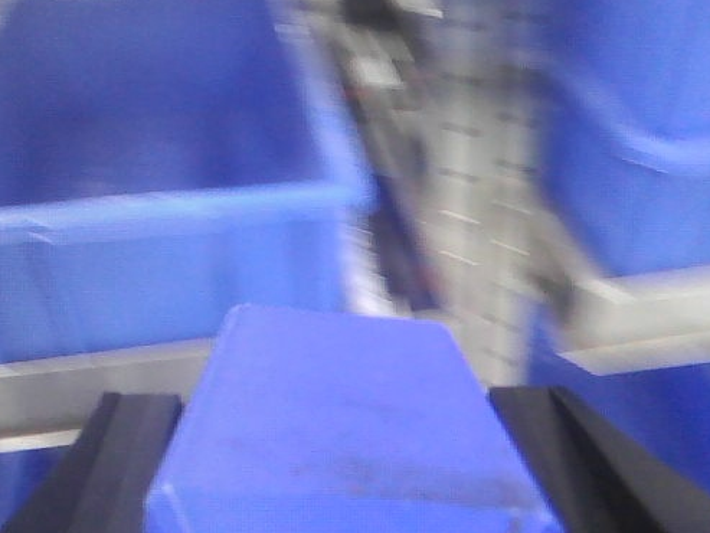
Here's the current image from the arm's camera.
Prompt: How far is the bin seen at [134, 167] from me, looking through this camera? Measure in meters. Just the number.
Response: 0.892

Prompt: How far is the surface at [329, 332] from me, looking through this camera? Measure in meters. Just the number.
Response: 0.113

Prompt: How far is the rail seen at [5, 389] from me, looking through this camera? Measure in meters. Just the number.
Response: 0.610

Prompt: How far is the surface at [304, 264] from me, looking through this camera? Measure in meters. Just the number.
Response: 0.577

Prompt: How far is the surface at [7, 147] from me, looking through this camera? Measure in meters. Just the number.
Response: 0.774

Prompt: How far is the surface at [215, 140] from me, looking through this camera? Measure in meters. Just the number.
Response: 0.940

